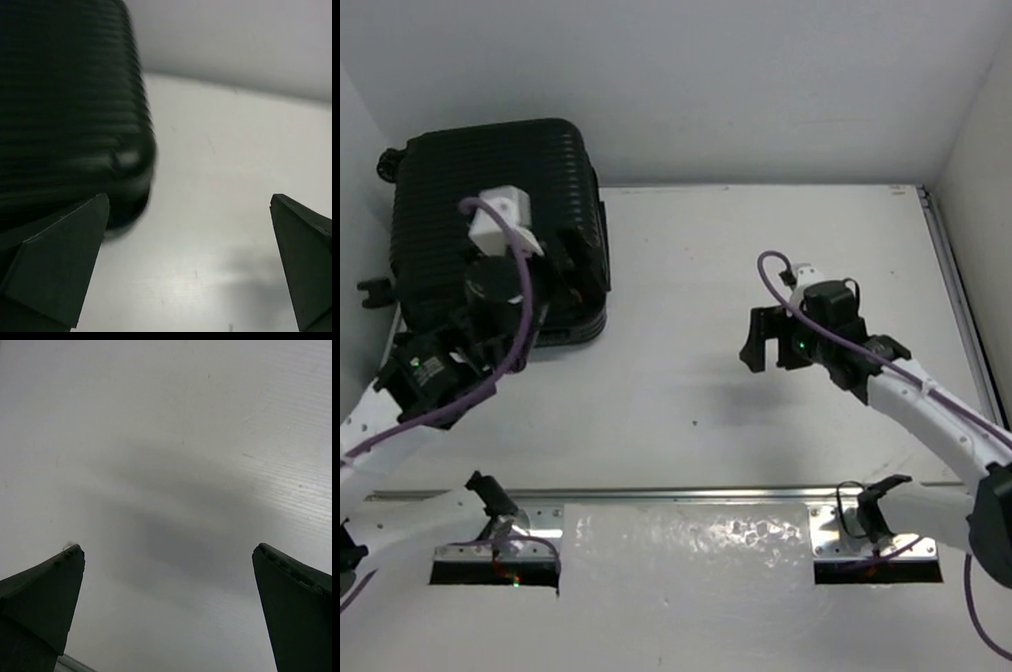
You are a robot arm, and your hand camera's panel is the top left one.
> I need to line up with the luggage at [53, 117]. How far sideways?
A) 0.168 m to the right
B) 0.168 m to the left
B) 0.168 m to the left
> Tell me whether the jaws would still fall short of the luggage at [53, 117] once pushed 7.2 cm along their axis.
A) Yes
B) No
A) Yes
